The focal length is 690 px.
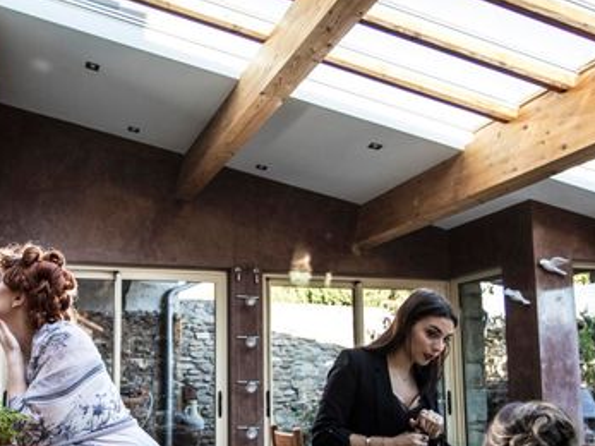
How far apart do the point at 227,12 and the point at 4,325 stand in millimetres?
2290

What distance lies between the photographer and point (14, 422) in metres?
1.61

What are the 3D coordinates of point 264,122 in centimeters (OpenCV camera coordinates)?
(-21, -61, 439)

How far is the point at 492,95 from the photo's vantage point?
419cm

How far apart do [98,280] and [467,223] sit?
307 cm

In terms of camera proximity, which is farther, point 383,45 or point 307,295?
point 307,295

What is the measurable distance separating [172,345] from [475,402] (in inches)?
100

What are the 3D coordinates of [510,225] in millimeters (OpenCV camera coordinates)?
(1564, 37, 5457)

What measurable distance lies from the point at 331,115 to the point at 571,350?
7.91 feet

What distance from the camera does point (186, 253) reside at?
5.45 metres

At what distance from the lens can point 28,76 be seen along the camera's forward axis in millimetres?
4631

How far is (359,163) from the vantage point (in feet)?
17.0

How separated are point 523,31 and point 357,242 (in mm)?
2631

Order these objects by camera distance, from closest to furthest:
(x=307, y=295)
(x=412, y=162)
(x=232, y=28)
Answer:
1. (x=232, y=28)
2. (x=412, y=162)
3. (x=307, y=295)

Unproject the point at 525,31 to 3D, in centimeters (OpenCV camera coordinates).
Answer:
(106, -89, 358)

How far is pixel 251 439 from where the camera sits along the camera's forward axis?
17.5ft

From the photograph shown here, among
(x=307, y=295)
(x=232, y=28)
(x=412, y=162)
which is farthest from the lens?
(x=307, y=295)

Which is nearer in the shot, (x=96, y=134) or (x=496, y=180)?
(x=496, y=180)

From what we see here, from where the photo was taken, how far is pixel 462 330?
20.0 feet

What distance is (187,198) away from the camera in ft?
17.9

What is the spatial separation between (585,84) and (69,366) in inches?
121

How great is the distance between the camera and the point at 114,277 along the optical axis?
5281mm

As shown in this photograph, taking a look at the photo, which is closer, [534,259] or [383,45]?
[383,45]
